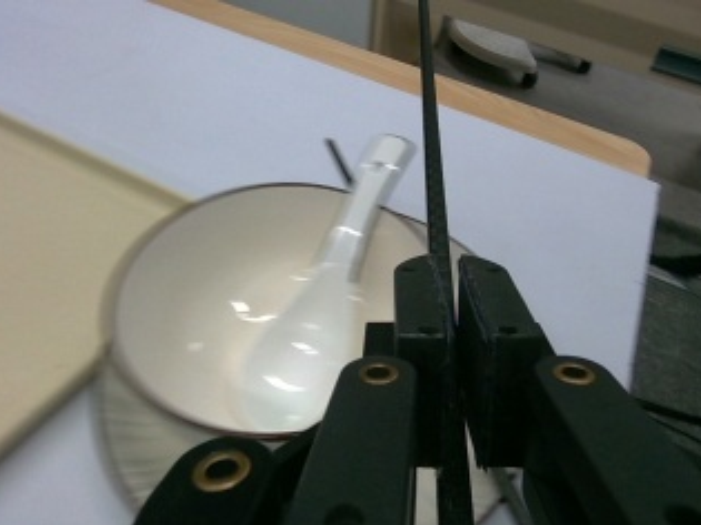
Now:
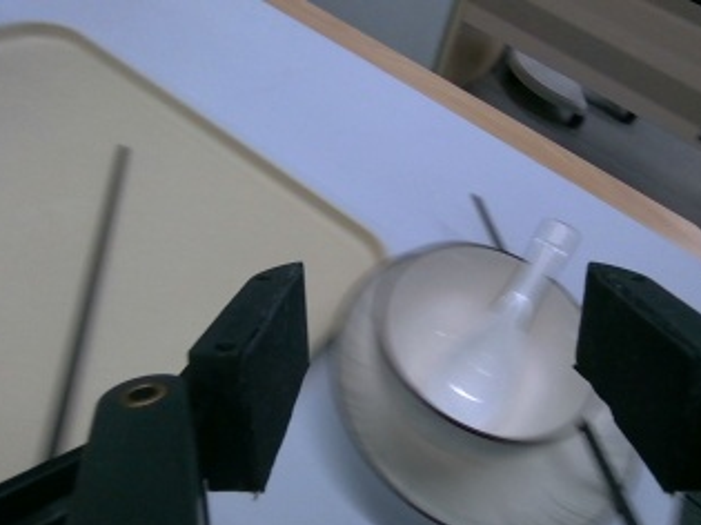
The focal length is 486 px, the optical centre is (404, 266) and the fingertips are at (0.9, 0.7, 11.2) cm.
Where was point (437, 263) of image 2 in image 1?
[215, 215]
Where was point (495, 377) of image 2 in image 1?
[321, 351]
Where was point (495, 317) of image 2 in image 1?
[314, 271]
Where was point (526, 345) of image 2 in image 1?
[356, 298]
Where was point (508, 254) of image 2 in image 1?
[327, 188]
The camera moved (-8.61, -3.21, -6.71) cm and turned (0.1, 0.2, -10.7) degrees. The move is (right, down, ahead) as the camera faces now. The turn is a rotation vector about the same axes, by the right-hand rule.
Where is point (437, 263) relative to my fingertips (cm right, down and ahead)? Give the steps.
In image 1: (215, 215)
Lens distortion: small
With the camera's turn undone = (215, 215) rotated by (-0.1, -0.2, 10.7) degrees = (226, 181)
Parallax in x = 226 - 437 = -211 px
Pixels from centre = 226 - 404 = -178 px
Depth = (focal length * move right - pixels from centre * move ahead) / parallax = (486 * (-8.61) - (-178) * (-6.71)) / (-211) = (-4184.46 - 1194.38) / (-211) = -5378.84 / (-211) = 25.5 cm
Right of the camera = (x - centre x) * depth / focal length = (437 - 404) * 25.5 / 486 = 1.7 cm
Down from the camera = (y - centre y) * depth / focal length = (263 - 266) * 25.5 / 486 = -0.2 cm
From the fingertips = (right, down, depth) - fingertips = (1.7, -0.2, 25.5) - (0.9, 0.7, 11.2) = (0.8, -0.9, 14.3) cm
Between the fingers? no
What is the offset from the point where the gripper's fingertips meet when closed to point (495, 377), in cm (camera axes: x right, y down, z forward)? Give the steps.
In image 1: (321, 351)
Lens distortion: small
With the camera's turn undone = (321, 351) rotated by (-0.1, -0.2, 10.7) degrees = (305, 335)
Parallax in x = 305 - 495 = -190 px
Pixels from centre = 305 - 404 = -99 px
Depth = (focal length * move right - pixels from centre * move ahead) / parallax = (486 * (-8.61) - (-99) * (-6.71)) / (-190) = (-4184.46 - 664.29) / (-190) = -4848.75 / (-190) = 25.5 cm
Right of the camera = (x - centre x) * depth / focal length = (495 - 404) * 25.5 / 486 = 4.8 cm
Down from the camera = (y - centre y) * depth / focal length = (377 - 266) * 25.5 / 486 = 5.8 cm
From the fingertips = (right, down, depth) - fingertips = (4.8, 5.8, 25.5) - (0.9, 0.7, 11.2) = (3.9, 5.1, 14.3) cm
Between the fingers? no
